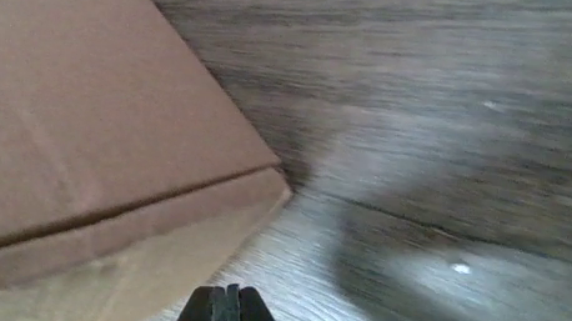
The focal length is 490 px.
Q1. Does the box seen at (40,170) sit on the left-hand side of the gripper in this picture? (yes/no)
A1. yes

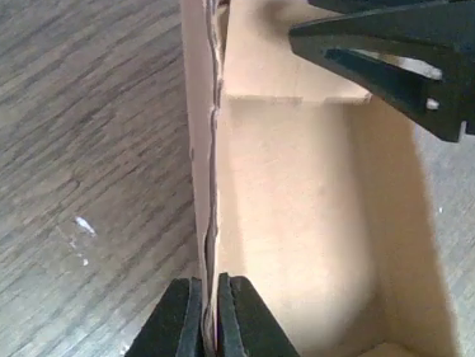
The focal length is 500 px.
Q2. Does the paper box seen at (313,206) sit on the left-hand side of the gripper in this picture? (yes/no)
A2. no

